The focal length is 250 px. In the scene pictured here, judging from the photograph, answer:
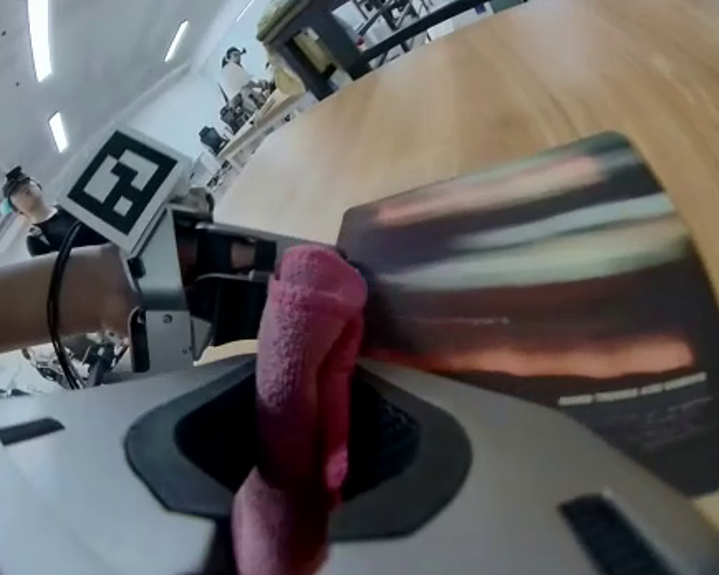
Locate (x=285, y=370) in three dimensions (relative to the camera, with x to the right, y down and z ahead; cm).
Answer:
(-2.3, 2.8, 8.0)

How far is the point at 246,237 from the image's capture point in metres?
0.133

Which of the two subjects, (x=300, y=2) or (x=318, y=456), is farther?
(x=300, y=2)

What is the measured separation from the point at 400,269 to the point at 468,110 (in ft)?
0.618

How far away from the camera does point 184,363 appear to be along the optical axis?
120 millimetres

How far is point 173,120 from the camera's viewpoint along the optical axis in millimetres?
3278

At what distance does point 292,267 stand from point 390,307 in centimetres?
9.2

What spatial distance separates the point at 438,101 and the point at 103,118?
5.614 metres

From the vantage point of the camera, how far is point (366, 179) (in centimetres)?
25.1

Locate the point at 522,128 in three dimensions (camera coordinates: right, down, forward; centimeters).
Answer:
(14.2, -12.0, 16.7)

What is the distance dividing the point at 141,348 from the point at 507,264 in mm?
216

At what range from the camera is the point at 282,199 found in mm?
344

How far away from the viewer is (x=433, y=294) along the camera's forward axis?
0.155 metres

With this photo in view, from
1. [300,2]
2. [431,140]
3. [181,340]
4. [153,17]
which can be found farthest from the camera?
[153,17]

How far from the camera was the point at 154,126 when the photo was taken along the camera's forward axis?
9.994 ft

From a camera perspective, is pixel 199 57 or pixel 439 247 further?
pixel 199 57

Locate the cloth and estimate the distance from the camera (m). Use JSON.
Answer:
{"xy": [304, 363], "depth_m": 0.082}

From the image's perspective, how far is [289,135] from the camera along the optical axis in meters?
0.526
